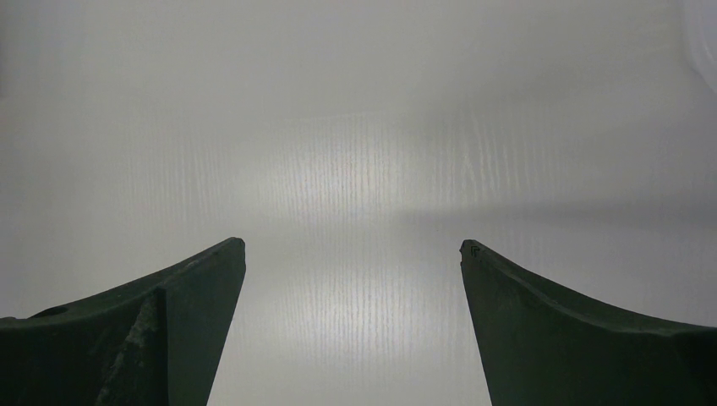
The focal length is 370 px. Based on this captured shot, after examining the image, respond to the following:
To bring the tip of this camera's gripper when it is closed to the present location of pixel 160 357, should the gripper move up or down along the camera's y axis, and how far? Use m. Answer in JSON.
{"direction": "down", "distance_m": 0.019}

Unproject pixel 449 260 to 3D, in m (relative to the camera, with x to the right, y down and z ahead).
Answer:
(0.054, 0.038, 0.237)

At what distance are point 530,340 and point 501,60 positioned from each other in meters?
0.180

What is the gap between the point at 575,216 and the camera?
210mm

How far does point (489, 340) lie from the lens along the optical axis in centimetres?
11.4

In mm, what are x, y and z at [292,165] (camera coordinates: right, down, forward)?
(-54, -27, 271)

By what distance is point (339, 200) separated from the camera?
0.260m

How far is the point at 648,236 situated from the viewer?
0.198 meters

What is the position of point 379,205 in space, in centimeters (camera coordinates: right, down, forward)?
(1.0, 0.3, 25.0)

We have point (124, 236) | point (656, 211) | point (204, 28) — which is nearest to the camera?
point (656, 211)

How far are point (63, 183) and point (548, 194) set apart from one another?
17.11 inches

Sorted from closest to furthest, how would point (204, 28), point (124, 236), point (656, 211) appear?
1. point (656, 211)
2. point (204, 28)
3. point (124, 236)

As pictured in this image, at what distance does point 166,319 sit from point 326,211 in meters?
0.175

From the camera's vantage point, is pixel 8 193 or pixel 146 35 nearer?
pixel 146 35

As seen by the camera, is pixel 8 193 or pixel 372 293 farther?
pixel 8 193

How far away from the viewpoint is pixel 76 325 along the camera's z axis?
6.4 cm

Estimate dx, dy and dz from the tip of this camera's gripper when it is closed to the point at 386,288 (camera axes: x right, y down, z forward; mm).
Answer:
(21, 42, 104)

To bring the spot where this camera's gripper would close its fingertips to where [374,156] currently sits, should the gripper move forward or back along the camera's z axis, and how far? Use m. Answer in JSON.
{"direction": "forward", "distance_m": 0.099}

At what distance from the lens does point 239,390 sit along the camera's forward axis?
0.304 metres

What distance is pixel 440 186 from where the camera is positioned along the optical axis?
9.26 inches

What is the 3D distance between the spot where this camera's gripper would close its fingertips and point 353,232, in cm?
10.9

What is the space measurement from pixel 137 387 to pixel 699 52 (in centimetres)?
27.0

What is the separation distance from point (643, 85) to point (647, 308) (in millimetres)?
122

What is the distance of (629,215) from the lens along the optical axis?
20.1cm

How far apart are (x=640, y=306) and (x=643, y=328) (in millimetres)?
180

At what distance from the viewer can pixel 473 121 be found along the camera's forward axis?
0.225m
